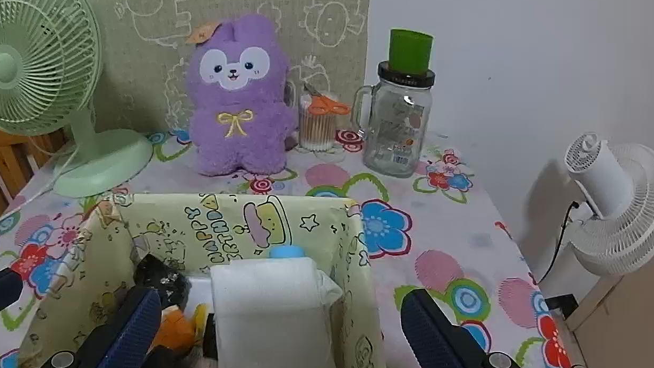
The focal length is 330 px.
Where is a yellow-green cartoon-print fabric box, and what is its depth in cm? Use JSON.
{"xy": [358, 264], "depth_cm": 18.6}
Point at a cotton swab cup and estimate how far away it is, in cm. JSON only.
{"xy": [318, 123], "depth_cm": 44.5}
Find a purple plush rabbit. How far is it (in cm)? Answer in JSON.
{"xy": [238, 100], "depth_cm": 38.4}
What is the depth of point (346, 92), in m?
0.493
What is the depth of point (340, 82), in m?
0.483
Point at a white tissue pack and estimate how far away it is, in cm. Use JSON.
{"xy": [273, 328], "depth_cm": 17.0}
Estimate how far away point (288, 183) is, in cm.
40.9
